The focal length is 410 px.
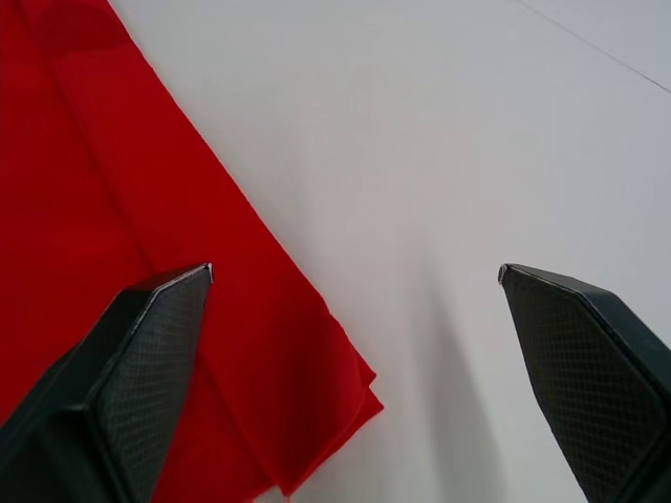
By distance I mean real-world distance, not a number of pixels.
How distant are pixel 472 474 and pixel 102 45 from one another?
8.65 inches

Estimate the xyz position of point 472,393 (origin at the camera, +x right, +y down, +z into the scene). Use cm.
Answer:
(3.9, 4.1, 11.6)

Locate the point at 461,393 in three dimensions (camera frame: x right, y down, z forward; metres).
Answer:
(0.036, 0.041, 0.116)

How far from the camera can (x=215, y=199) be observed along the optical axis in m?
0.144

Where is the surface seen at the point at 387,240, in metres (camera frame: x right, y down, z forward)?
(0.018, -0.003, 0.143)

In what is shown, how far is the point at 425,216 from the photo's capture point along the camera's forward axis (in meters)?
0.150

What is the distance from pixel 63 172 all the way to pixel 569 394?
0.168 m

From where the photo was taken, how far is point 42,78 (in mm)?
172

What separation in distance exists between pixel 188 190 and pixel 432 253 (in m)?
0.088

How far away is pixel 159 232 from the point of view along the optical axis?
0.134 metres

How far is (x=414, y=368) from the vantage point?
11.8 cm

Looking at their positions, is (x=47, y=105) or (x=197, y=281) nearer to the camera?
(x=197, y=281)

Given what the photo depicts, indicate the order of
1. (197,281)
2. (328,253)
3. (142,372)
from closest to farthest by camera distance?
1. (142,372)
2. (197,281)
3. (328,253)

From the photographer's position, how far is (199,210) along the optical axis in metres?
0.141

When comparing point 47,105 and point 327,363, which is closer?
point 327,363

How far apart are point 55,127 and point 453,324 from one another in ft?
0.541

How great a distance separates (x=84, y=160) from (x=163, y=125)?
0.032m

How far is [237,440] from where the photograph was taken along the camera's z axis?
9.5 centimetres

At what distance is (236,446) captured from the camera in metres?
0.094

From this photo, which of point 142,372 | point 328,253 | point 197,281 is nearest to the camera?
point 142,372

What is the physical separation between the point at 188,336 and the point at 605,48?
0.822ft

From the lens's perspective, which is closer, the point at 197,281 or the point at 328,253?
the point at 197,281

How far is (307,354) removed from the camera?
0.120 metres
